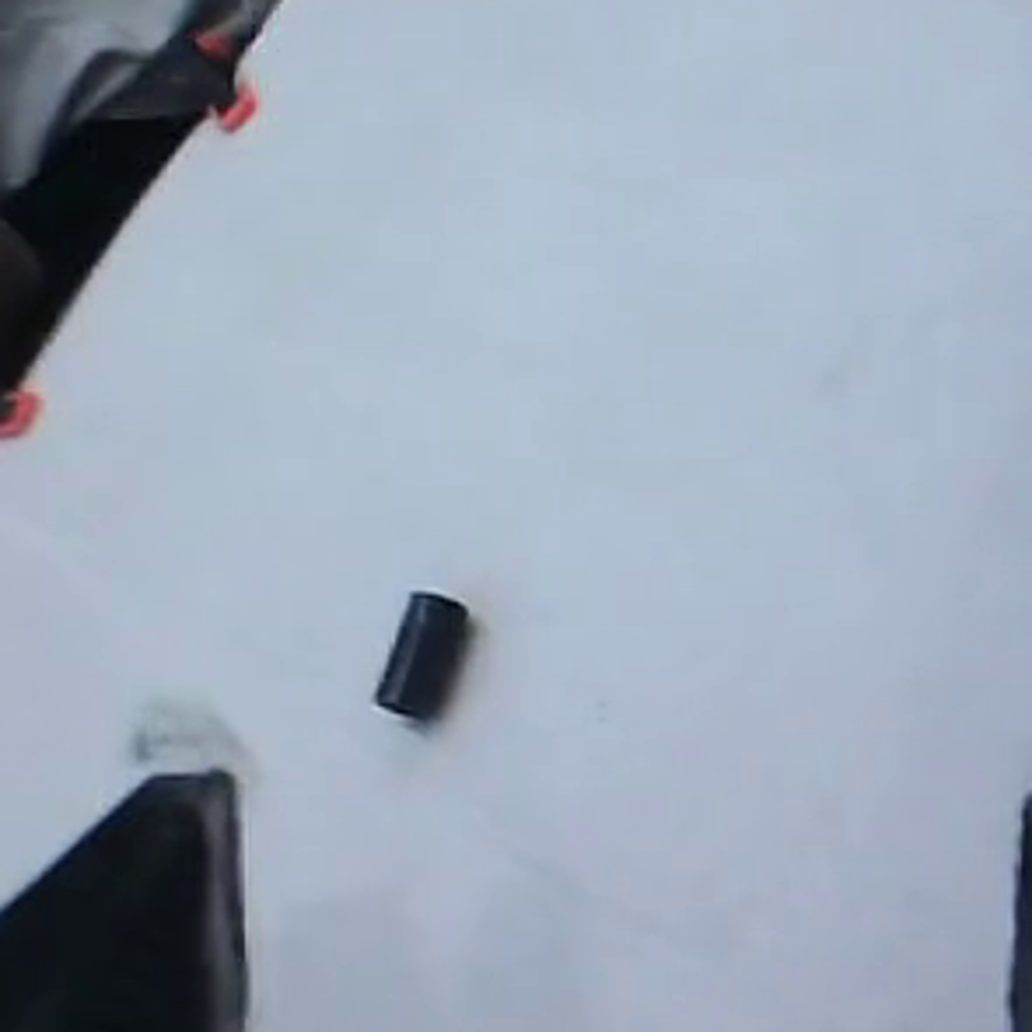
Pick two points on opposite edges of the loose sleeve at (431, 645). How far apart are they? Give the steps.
Actual size ≈ 3.7 cm
Endpoints: (405, 718), (448, 600)
Size in the image = sqrt((448 - 405)^2 + (718 - 600)^2) = 126 px
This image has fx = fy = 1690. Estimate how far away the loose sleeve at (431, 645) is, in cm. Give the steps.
Depth = focal length * actual size / size in the image = 1690 * 3.7 / 126 = 49.6 cm
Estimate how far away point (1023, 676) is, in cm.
41.2
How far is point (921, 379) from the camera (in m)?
0.464
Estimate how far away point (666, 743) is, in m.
0.454
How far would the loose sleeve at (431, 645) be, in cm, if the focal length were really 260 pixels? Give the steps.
Depth = focal length * actual size / size in the image = 260 * 3.7 / 126 = 7.6 cm
